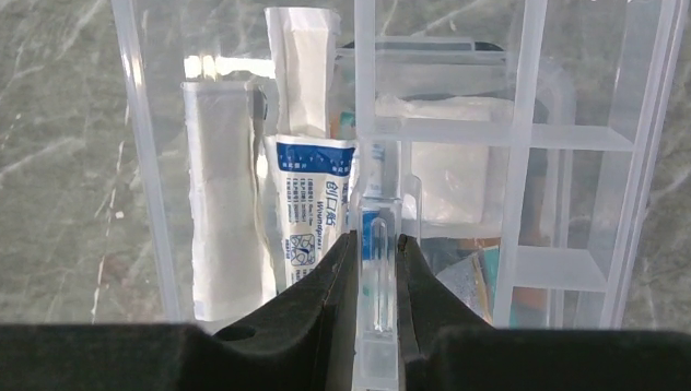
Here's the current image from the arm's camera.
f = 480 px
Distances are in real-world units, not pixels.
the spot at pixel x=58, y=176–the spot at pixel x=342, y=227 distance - 14.4 inches.
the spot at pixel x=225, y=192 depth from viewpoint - 6.4 inches.
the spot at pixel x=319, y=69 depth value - 6.1 inches.
